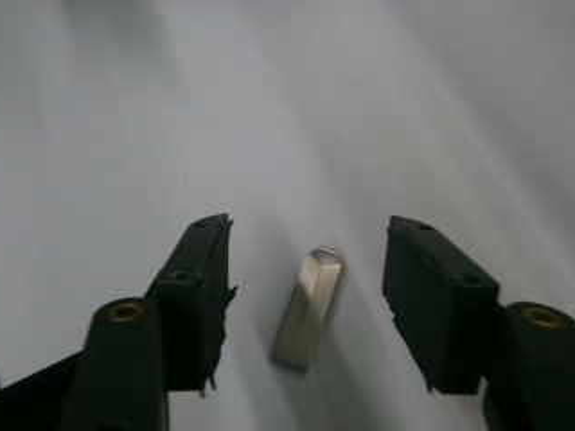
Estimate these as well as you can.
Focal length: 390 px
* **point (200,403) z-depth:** 115 mm
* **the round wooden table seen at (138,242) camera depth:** not in view
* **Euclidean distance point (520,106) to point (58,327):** 184 mm
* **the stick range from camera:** 123 mm
